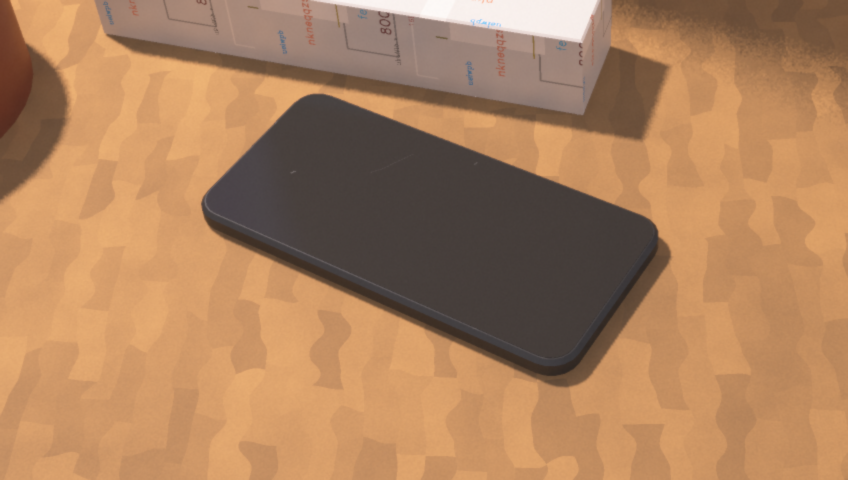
What distance is the phone near 435,231 from the camera at? Use centimeters.
=> 51 cm
What distance is point 658,122 from the camera at? Use centimeters.
=> 55 cm
What distance is point 503,181 from the camera at? Use centimeters.
=> 53 cm
What distance is point 130,71 from the camera at? Use centimeters.
=> 60 cm
What distance is point 469,340 from the camera at? Use centimeters.
=> 49 cm
What distance is point 570,15 from the camera at? Use centimeters.
=> 54 cm
